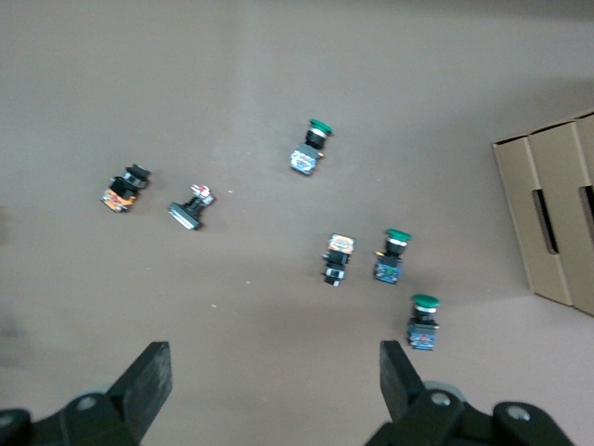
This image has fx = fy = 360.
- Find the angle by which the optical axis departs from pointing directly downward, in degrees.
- About 4°.
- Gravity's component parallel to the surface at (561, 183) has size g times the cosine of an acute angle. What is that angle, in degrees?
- About 2°.
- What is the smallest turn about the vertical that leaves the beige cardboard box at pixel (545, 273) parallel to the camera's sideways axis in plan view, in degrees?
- About 74°.
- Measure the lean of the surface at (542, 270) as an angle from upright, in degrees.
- About 1°.
